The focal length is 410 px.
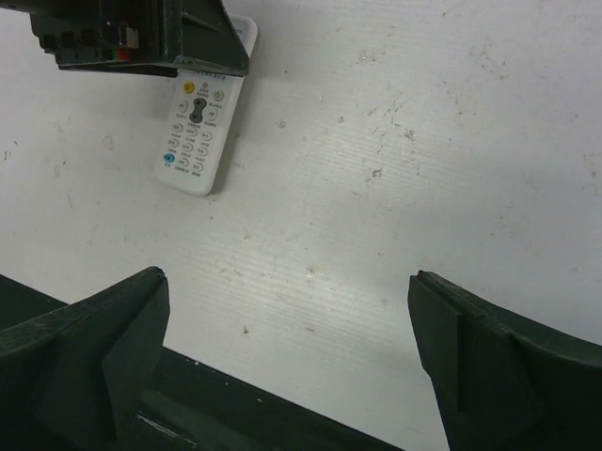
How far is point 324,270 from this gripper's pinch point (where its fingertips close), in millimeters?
145

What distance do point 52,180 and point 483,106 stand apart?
0.354 m

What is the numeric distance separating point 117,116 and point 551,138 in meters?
0.324

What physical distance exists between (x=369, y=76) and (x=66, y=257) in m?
0.294

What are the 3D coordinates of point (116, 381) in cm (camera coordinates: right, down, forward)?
(-4.9, 4.1, 10.6)

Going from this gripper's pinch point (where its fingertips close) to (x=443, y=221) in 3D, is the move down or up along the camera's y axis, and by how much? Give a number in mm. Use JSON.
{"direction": "up", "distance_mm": 21}

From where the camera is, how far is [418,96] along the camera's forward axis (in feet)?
0.902

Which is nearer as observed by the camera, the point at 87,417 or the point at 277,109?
the point at 87,417

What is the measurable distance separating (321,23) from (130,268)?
24.3 centimetres

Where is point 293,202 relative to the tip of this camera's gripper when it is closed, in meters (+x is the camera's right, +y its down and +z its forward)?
(0.000, -0.035, 0.149)

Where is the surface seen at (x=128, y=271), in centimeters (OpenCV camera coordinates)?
(-14.3, 3.8, 33.6)

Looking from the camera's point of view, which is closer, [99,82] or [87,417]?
[87,417]

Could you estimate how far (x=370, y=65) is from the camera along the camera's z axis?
0.283 metres

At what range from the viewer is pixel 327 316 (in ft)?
0.958

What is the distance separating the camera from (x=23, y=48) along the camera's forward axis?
36.6 cm

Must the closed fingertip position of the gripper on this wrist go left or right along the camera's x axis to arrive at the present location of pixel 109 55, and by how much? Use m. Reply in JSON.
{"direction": "left", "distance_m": 0.093}

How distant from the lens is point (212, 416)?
0.316 meters

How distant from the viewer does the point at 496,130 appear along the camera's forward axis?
26.2 centimetres

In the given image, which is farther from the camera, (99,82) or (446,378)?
(99,82)

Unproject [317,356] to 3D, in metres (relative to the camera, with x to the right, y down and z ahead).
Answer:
(0.012, 0.094, 0.294)

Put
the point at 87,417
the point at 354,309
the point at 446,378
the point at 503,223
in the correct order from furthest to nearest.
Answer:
the point at 354,309 → the point at 503,223 → the point at 446,378 → the point at 87,417

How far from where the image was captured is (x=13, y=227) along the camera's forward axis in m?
0.370

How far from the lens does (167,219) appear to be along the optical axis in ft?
1.071

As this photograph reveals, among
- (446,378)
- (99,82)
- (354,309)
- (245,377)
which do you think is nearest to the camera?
(446,378)

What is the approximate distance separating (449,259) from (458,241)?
0.045ft

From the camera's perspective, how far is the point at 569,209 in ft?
0.825

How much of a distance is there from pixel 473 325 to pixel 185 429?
0.295m
